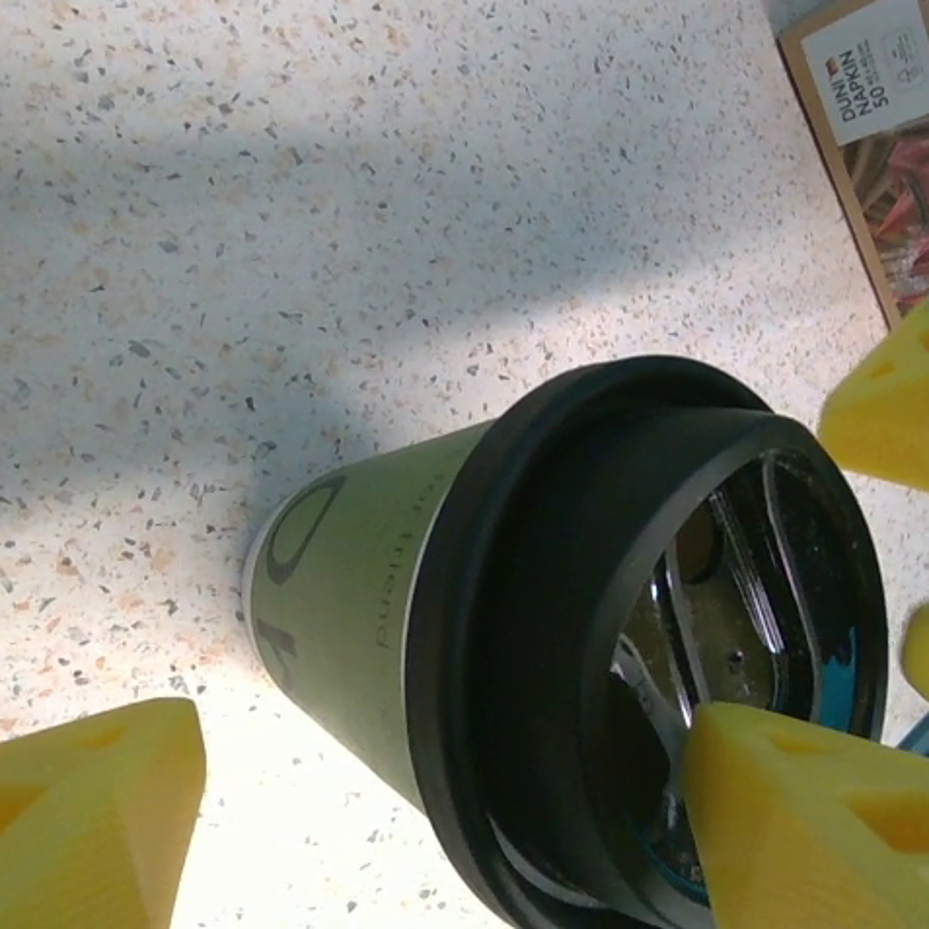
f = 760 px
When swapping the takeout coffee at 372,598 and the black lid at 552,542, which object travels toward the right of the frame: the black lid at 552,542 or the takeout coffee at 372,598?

the takeout coffee

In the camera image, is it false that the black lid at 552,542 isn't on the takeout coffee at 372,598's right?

yes

